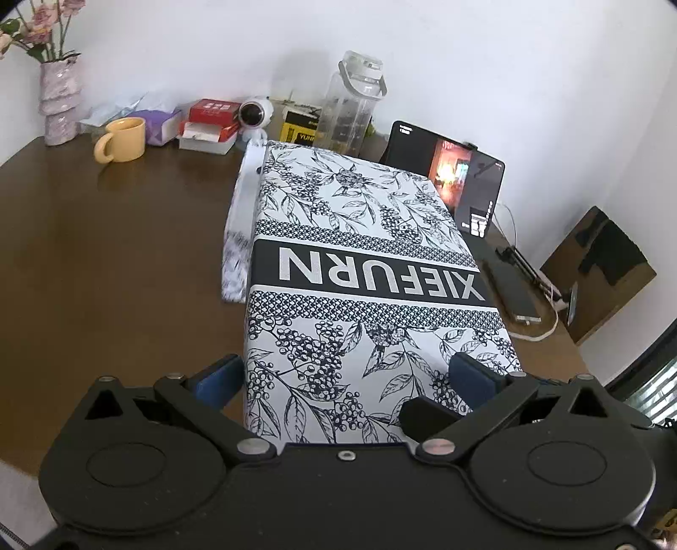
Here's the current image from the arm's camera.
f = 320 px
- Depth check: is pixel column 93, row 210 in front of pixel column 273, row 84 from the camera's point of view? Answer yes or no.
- yes
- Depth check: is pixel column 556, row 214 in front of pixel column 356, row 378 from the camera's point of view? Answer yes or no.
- no
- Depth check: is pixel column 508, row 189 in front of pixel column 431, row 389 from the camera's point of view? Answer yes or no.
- no
